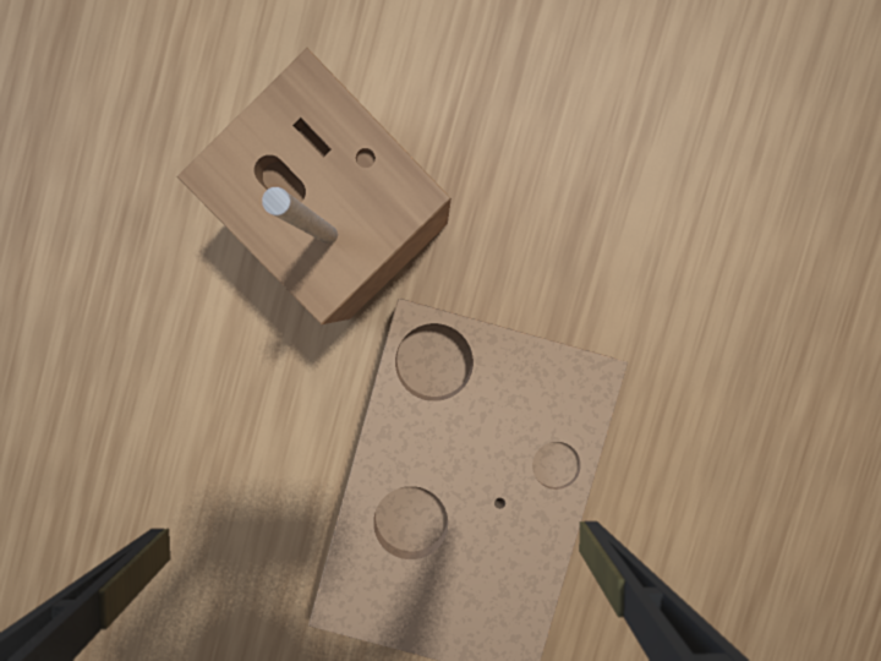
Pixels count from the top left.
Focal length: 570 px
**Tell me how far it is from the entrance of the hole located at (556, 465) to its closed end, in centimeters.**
0.3 cm

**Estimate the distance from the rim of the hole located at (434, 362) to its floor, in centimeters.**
1.2 cm

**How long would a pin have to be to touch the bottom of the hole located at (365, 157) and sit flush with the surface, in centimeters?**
0.3 cm

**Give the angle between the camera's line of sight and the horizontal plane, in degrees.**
87°

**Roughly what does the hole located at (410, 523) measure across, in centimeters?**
3.2 cm

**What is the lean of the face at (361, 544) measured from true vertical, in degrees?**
90°

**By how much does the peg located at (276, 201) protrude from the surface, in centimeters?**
6.7 cm

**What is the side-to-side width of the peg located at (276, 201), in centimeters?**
0.7 cm

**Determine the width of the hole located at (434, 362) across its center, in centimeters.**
3.3 cm

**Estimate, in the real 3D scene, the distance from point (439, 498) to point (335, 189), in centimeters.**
13.5 cm

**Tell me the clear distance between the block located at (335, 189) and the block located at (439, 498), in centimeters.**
1.0 cm

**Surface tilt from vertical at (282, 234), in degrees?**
90°

